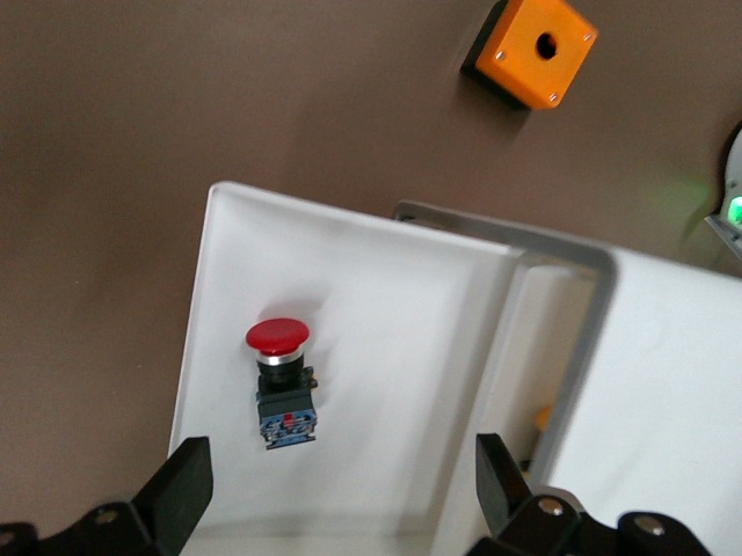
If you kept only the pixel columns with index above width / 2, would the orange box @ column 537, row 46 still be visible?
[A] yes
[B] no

[A]

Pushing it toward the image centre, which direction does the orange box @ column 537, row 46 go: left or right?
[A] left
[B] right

[A]

